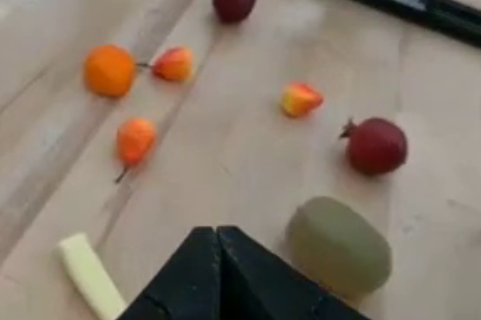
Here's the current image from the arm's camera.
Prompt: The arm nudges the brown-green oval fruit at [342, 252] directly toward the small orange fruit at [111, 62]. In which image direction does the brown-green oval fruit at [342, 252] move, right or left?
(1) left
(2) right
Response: 1

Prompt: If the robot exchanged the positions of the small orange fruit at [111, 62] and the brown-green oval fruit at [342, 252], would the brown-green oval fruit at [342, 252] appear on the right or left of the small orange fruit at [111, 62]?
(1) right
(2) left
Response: 2

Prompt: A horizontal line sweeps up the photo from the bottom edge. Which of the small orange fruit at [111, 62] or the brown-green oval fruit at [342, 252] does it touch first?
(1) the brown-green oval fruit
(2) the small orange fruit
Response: 1

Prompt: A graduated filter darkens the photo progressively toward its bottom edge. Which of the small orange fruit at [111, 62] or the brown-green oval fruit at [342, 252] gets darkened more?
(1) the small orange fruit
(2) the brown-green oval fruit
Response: 2

